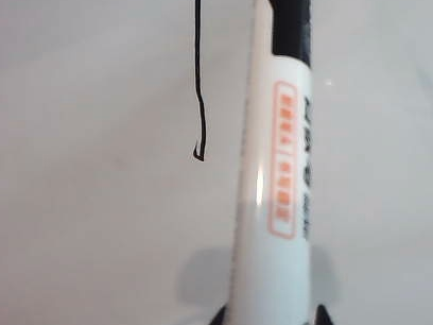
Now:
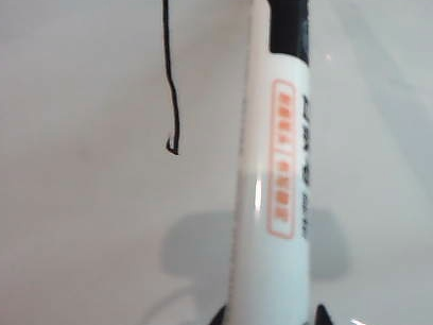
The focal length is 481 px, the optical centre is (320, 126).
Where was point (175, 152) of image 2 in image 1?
[201, 158]
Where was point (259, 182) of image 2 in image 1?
moved
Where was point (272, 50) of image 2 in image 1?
moved
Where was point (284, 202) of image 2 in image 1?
moved
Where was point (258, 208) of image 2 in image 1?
moved
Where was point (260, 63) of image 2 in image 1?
moved
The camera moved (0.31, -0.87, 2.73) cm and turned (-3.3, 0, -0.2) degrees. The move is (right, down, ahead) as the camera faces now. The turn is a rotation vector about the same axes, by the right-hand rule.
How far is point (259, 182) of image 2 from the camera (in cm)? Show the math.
In image 1: it moved, so can't triangulate
Estimated depth: about 9.0 cm
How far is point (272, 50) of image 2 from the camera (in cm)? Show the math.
In image 1: it moved, so can't triangulate
Estimated depth: about 10.0 cm
